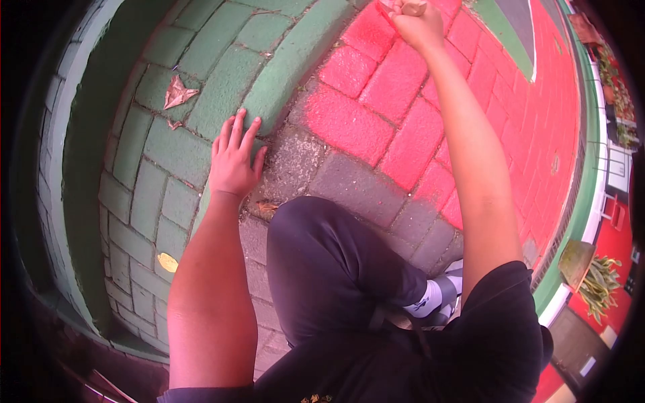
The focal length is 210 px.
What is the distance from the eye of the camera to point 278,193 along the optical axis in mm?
428

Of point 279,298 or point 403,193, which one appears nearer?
point 279,298

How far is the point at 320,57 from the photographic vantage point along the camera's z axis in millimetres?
353

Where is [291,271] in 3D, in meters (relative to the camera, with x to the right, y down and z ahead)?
(-0.062, 0.113, 0.310)

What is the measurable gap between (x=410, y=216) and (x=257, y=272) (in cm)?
39.8

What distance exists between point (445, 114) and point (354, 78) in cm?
21.4

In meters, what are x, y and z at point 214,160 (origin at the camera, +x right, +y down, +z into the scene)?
(-0.220, -0.074, 0.344)

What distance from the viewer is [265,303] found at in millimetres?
493

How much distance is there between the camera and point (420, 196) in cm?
46.1

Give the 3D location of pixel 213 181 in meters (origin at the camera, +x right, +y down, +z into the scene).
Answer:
(-0.217, -0.034, 0.341)

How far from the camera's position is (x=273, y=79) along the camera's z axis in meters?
0.34

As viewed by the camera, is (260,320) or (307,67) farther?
(260,320)

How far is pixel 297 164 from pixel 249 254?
0.24 meters

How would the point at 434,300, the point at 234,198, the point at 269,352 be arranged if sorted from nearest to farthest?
the point at 234,198
the point at 434,300
the point at 269,352

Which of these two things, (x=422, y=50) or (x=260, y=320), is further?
(x=260, y=320)

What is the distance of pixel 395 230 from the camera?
47.7cm

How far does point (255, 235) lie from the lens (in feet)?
1.44

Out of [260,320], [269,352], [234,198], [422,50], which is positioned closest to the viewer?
[422,50]

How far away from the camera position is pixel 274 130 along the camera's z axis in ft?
1.25

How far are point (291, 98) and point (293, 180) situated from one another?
170 millimetres

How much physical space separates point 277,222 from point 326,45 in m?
0.36

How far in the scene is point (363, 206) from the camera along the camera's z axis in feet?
1.47

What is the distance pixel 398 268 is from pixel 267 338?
47.8 centimetres
